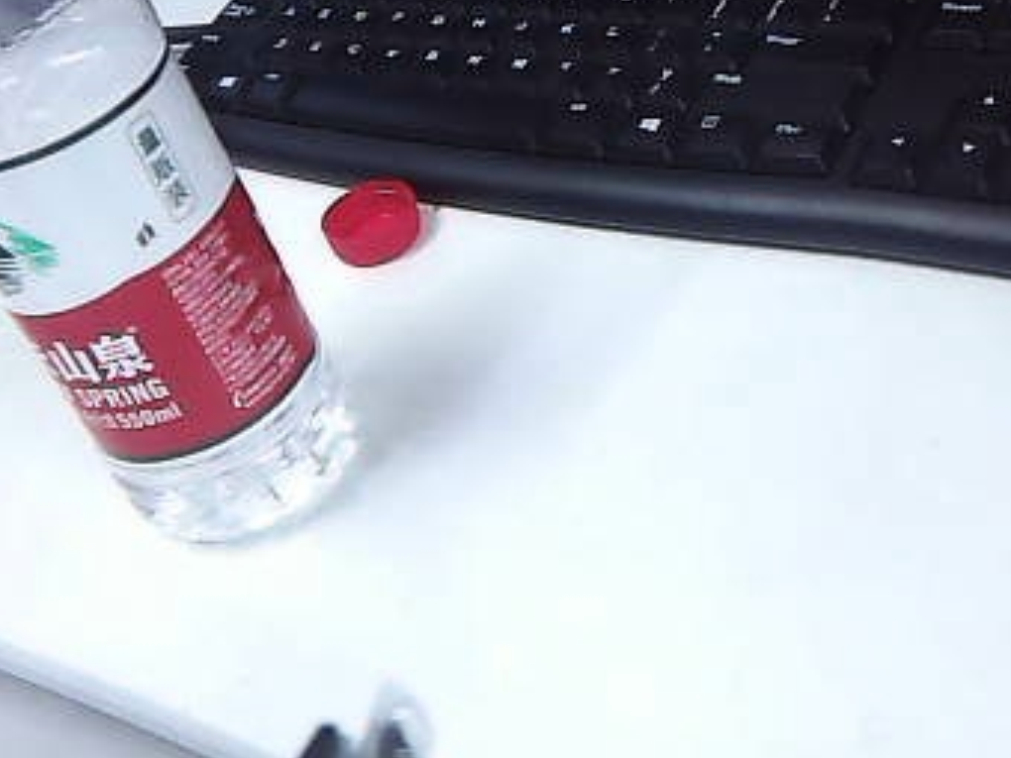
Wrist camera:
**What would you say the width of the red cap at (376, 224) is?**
~3.1 cm

